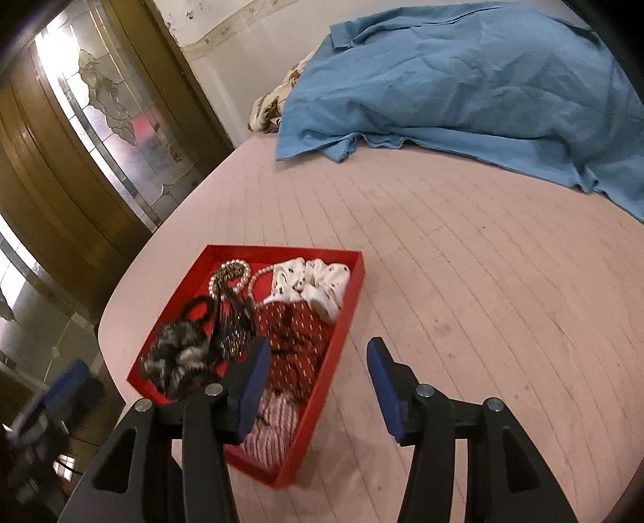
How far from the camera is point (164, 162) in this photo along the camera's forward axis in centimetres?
81.7

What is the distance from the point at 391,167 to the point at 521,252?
0.887 feet

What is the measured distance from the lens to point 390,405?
7.6cm

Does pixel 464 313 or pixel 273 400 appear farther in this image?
pixel 464 313

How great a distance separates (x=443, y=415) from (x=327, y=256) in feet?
0.727

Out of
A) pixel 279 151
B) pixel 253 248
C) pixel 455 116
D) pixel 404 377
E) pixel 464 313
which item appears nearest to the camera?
pixel 404 377

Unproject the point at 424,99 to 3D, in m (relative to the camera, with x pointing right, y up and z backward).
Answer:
(0.202, 0.340, -0.347)

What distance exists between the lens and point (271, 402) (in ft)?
0.591

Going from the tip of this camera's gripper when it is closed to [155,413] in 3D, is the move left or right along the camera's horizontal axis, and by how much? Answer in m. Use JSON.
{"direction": "left", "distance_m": 0.056}

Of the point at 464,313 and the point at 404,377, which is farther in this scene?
the point at 464,313

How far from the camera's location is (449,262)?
248mm

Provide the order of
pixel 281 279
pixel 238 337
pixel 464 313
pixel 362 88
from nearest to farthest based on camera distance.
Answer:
pixel 464 313
pixel 238 337
pixel 281 279
pixel 362 88

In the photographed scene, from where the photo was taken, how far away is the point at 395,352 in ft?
0.691

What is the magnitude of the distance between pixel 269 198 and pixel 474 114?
1.427 feet

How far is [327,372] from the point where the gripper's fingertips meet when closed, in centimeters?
7.9

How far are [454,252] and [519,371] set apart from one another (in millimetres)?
153

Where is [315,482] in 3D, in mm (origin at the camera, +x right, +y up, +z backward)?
(-2, -170, -153)

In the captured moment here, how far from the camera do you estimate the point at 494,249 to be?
23.7 centimetres

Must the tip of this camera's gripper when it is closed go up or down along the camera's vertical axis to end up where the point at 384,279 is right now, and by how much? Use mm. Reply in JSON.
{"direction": "up", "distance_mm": 35}

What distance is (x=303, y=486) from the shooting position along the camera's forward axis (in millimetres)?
153

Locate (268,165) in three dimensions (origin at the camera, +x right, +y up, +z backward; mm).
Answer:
(-121, 276, -551)

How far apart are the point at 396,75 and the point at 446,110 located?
0.128 meters

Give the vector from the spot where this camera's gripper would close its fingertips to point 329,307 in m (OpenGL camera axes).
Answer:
(0.010, 0.009, -0.096)

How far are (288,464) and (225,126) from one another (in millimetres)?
1280

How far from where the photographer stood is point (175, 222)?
55.8 cm

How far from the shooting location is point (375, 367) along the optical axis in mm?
101
